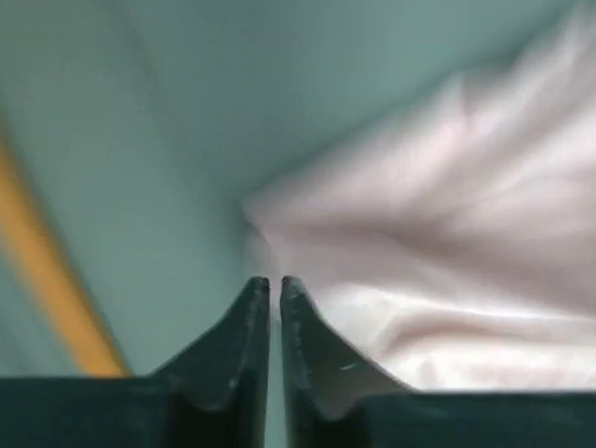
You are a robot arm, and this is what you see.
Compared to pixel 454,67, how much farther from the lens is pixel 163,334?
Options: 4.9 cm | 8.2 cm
8.2 cm
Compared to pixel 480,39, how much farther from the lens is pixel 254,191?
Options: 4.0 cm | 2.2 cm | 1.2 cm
4.0 cm
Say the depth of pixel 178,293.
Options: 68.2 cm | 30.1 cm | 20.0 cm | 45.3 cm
30.1 cm
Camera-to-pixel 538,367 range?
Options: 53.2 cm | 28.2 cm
28.2 cm
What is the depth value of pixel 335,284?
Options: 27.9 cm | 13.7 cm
27.9 cm
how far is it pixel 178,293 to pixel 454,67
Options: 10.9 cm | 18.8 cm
18.8 cm
